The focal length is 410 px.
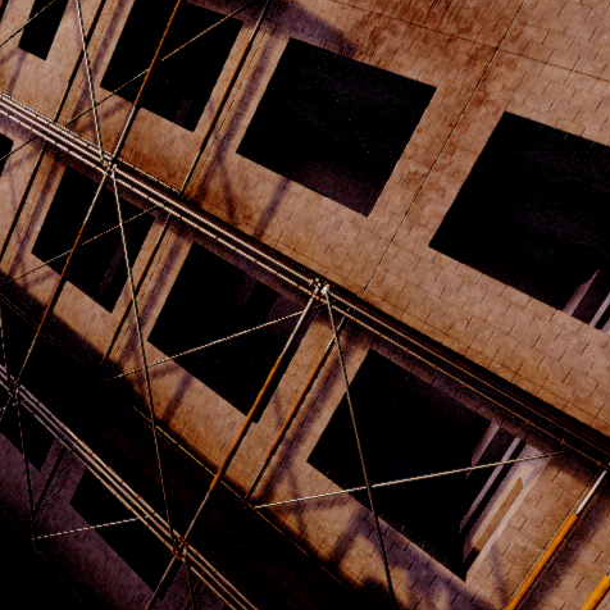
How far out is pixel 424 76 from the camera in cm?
648

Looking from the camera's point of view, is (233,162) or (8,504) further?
(8,504)

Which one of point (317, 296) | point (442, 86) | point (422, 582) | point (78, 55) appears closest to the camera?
point (317, 296)

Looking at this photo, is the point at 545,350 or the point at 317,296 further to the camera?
the point at 545,350

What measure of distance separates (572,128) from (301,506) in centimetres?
698

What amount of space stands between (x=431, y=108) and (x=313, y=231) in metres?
2.62

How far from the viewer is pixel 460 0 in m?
6.35

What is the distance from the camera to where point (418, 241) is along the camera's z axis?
6.29m

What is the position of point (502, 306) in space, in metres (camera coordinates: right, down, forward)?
(2.84, 0.04, 5.72)

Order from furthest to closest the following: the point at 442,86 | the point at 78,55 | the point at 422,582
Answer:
the point at 78,55, the point at 442,86, the point at 422,582

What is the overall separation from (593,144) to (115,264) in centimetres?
1189

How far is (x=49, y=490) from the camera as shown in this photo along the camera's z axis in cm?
908

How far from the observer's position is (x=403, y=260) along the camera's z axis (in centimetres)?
636

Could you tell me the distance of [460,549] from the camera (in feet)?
27.9

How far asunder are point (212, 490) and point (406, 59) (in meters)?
7.04

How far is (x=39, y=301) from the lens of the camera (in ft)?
31.7

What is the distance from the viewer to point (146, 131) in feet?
28.7

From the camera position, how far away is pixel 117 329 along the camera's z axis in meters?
8.29

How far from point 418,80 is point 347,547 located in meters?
7.47

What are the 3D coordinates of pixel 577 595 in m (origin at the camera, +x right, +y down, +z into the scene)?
(3.60, 3.84, 5.02)

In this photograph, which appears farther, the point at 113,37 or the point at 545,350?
the point at 113,37

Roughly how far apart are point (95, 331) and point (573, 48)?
9.65 metres

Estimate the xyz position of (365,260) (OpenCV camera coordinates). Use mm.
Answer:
(997, -694, 6608)
